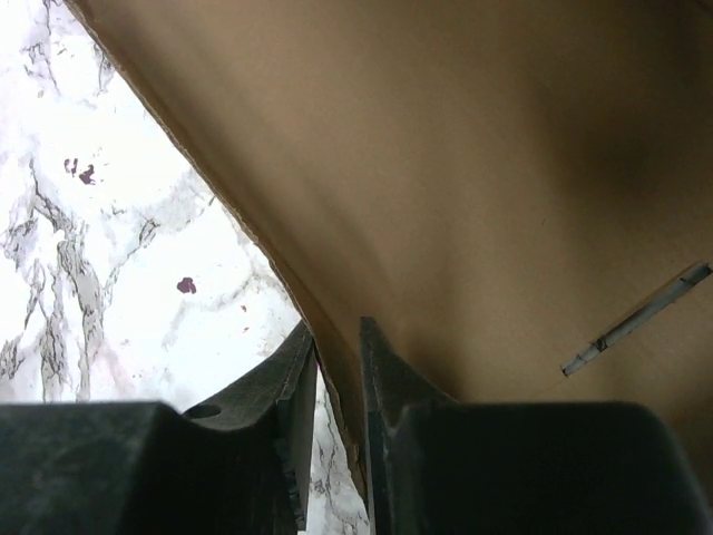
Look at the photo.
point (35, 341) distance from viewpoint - 21.3 centimetres
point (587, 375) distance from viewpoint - 15.4 centimetres
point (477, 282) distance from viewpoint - 16.5 centimetres
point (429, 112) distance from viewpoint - 17.2 centimetres
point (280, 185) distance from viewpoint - 18.5 centimetres
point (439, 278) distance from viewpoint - 16.8 centimetres
